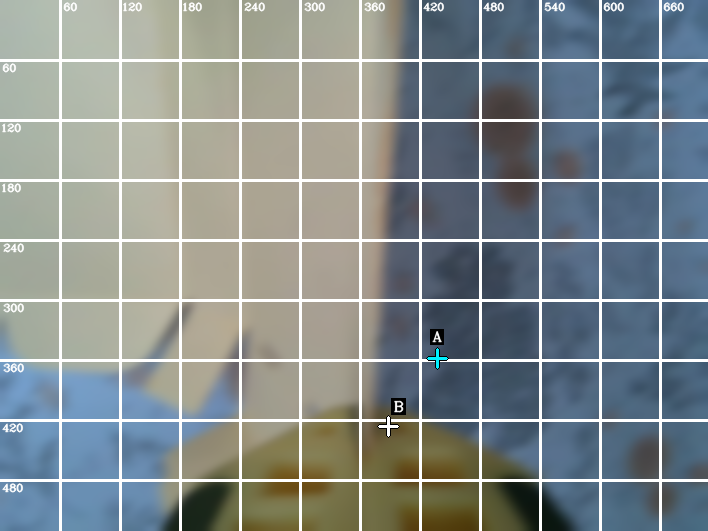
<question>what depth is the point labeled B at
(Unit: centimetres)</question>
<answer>8</answer>
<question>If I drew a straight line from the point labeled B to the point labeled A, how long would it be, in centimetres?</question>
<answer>21</answer>
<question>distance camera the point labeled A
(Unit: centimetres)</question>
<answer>28</answer>
